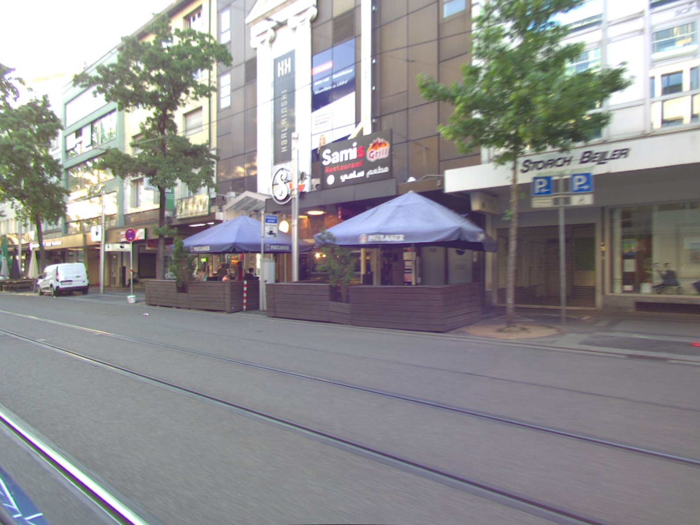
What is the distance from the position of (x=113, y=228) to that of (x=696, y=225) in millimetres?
32896

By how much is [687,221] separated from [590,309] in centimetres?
327

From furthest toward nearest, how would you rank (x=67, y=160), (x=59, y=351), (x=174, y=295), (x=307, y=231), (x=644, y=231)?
(x=67, y=160)
(x=307, y=231)
(x=174, y=295)
(x=644, y=231)
(x=59, y=351)

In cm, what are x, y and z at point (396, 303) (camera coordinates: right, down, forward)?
(107, 92, 998)

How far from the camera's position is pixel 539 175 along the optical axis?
10.0m

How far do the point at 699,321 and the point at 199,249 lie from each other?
572 inches

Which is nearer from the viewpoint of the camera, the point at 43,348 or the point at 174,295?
the point at 43,348

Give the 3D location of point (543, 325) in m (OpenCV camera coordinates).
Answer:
(4.40, 1.40, 9.99)

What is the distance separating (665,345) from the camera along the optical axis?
7.59 m

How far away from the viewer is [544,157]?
411 inches

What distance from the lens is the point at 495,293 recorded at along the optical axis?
1396 cm

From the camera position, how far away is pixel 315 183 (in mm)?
17207

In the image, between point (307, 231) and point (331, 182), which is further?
point (307, 231)

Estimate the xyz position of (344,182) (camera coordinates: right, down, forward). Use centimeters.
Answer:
(-21, -262, 1465)

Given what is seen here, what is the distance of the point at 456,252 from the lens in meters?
15.3

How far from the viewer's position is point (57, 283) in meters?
24.3

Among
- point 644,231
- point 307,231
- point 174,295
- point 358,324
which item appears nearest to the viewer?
point 358,324

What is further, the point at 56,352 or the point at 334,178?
the point at 334,178

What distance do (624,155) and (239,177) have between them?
17537mm

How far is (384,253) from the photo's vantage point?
17929mm

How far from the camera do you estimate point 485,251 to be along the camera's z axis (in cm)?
1294

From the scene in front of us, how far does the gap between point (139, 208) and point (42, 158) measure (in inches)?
248

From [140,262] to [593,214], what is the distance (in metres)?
29.5
